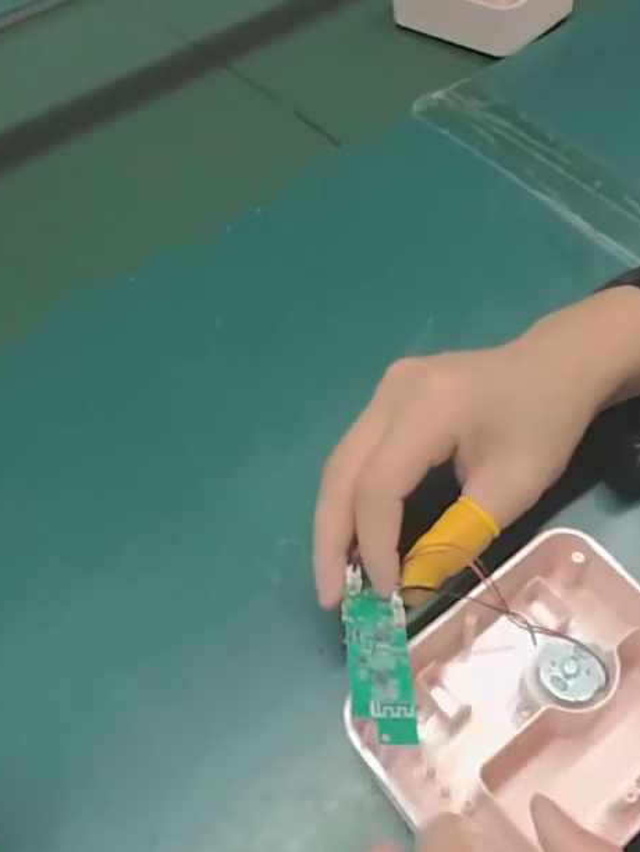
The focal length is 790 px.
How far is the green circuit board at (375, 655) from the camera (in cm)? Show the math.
Edges: (363, 576), (379, 741)
Actual span ≈ 6.1 cm
Apparent span = √((379 − 363)² + (741 − 576)²) = 166 px
Depth = focal length × actual span ÷ apparent span = 790 × 6.1 ÷ 166 = 29.0 cm
